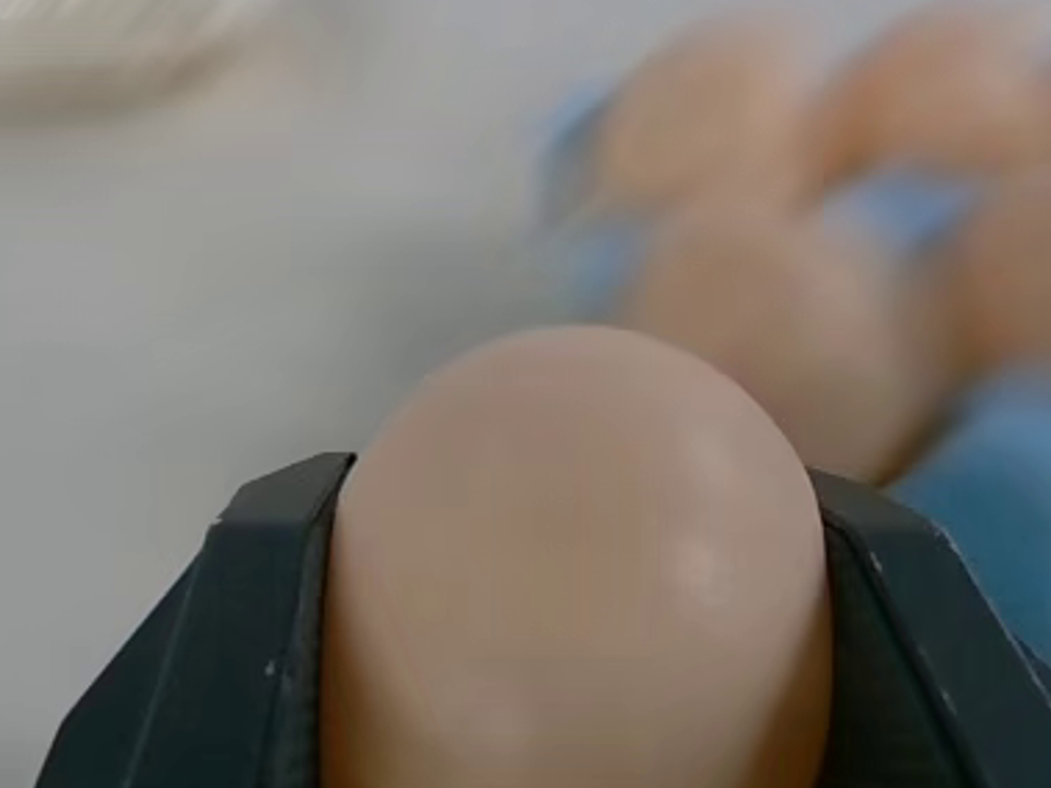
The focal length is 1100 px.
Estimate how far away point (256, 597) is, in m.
0.072
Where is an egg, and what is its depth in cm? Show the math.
Pixel: (575, 653)
Edge pixels: (323, 670), (830, 670)
Apparent size = 830 − 323 = 507 px
Real size ≈ 3.5 cm
Depth = focal length × real size / apparent size = 1100 × 3.5 / 507 = 7.6 cm
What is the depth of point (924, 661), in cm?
6.6
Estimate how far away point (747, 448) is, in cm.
8.0
